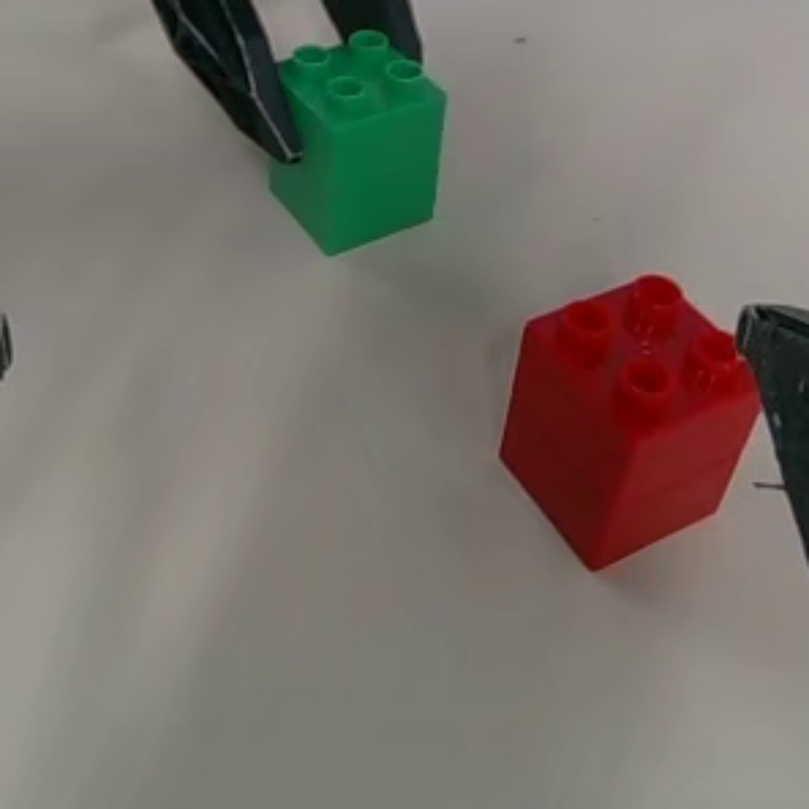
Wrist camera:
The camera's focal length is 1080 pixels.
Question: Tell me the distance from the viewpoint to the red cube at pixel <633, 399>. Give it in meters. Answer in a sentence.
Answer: The red cube at pixel <633, 399> has a depth from the camera of 0.175 meters.

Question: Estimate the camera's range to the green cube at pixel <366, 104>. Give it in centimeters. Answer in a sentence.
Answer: Relative to the camera, the green cube at pixel <366, 104> sits at a depth of 24.2 centimeters.

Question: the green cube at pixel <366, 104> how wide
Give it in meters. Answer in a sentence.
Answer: From the image, the width of the green cube at pixel <366, 104> is estimated at 0.032 meters.

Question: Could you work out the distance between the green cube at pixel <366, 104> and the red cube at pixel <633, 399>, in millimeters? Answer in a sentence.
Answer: The 3D distance between the green cube at pixel <366, 104> and the red cube at pixel <633, 399> comes to 98 millimeters.

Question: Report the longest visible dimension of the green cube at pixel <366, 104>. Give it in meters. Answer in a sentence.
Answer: At full length, the green cube at pixel <366, 104> measures close to 0.052 meters.

